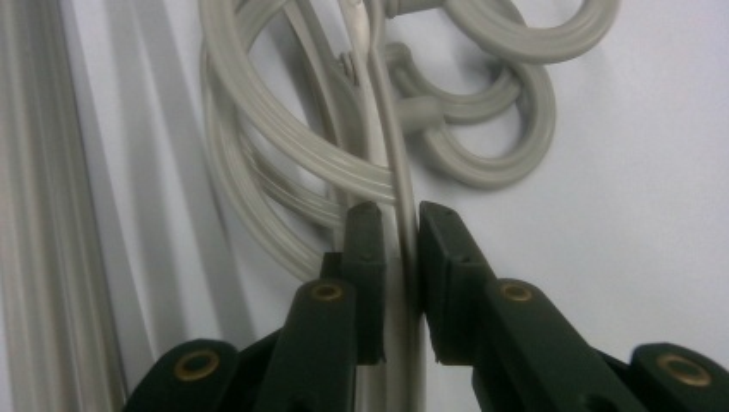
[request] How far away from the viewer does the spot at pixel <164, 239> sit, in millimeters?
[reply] Looks like 134 mm.
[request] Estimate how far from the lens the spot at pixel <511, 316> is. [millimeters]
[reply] Looks like 63 mm.
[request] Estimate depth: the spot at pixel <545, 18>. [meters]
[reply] That's 0.168 m.
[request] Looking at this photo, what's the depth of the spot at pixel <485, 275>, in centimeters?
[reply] That's 7.4 cm.
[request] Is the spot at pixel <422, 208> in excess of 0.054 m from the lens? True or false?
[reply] true
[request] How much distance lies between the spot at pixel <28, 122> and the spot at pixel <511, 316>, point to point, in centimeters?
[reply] Looks like 17.2 cm.
